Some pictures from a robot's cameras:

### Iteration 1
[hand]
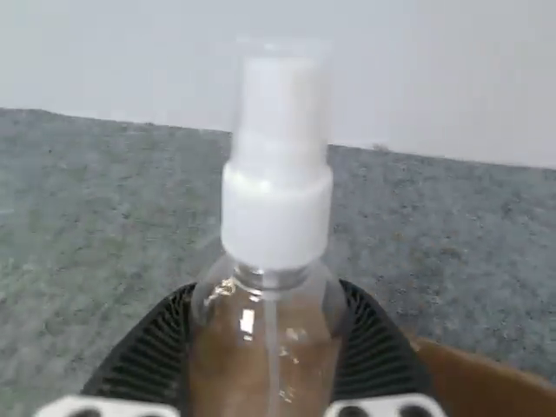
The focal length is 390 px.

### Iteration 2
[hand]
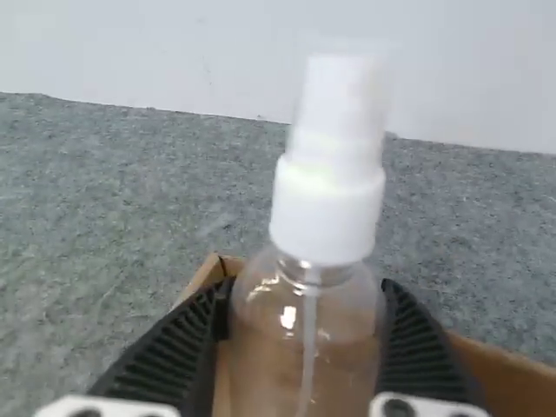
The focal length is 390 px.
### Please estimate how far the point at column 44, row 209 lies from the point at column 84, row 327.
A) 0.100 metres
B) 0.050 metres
A

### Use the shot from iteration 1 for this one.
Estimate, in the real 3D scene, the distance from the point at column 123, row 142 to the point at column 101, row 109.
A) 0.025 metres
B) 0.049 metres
B

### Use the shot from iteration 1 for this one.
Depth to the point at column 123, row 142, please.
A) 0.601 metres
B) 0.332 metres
B

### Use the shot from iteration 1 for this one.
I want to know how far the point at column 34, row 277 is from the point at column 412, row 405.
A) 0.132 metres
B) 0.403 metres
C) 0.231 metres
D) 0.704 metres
C

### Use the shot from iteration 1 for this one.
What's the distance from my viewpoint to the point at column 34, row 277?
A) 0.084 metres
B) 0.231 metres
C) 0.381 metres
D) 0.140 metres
B

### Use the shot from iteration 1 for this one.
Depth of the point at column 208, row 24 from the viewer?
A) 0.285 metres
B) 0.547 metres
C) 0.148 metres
A

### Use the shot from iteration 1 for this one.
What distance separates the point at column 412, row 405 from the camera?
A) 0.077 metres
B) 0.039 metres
A

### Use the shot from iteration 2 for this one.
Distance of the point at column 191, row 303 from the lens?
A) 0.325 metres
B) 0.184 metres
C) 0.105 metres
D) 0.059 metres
C

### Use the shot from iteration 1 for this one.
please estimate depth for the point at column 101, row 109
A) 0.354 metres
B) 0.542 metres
A

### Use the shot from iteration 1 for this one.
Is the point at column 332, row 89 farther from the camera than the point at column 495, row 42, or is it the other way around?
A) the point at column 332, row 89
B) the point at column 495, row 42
A

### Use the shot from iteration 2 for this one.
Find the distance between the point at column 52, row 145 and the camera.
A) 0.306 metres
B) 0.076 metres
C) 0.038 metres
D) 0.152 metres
A

